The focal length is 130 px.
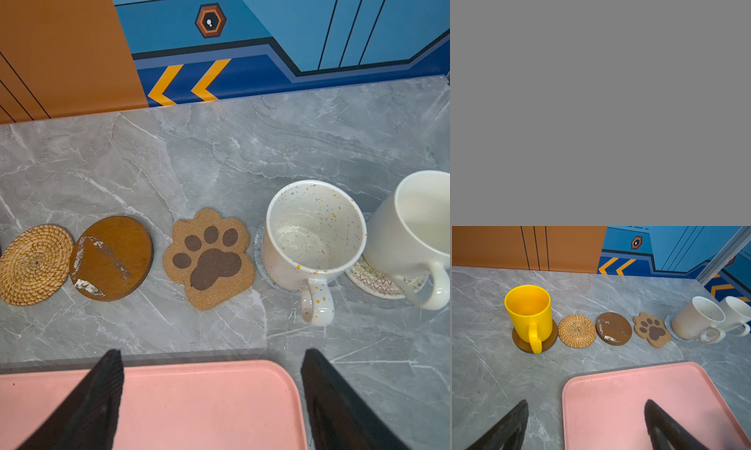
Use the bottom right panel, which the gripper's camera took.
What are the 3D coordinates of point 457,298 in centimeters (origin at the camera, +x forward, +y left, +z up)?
(29.7, 39.5, 10.1)

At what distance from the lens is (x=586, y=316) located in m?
0.388

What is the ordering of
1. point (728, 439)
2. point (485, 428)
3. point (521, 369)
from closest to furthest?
1. point (485, 428)
2. point (521, 369)
3. point (728, 439)

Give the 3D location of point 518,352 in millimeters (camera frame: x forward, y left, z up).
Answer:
(273, 195, -32)

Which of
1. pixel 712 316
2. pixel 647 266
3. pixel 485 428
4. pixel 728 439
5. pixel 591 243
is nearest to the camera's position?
pixel 485 428

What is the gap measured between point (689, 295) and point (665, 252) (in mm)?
206

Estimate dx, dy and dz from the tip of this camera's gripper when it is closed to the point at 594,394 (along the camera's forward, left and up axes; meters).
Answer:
(0.179, 0.005, -0.064)

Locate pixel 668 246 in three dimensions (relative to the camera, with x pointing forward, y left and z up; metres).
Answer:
(0.558, -0.275, 0.360)

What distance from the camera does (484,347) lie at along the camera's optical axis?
258 millimetres

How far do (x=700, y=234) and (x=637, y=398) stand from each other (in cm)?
66.5

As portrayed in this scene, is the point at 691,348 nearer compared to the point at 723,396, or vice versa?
the point at 723,396

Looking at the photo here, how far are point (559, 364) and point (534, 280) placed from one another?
1.003ft

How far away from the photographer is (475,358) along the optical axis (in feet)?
0.794

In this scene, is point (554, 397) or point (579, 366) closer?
point (554, 397)

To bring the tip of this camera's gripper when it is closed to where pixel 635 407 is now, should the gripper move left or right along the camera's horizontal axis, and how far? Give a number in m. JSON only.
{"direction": "right", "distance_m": 0.082}

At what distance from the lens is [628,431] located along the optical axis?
0.257 metres

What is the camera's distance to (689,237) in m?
0.558

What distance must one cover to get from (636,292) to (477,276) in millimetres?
560

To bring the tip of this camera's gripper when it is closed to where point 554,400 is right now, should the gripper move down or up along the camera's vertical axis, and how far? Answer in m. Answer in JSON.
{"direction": "down", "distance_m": 0.069}

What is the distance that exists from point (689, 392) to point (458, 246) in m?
0.772

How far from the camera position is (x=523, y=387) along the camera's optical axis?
0.242m

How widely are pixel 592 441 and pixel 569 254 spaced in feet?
1.755

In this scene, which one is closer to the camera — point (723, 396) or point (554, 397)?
point (554, 397)

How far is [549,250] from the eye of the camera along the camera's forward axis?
429 millimetres

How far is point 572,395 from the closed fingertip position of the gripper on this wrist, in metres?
0.182

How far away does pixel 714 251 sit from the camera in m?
0.649

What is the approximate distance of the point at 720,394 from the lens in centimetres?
36.8
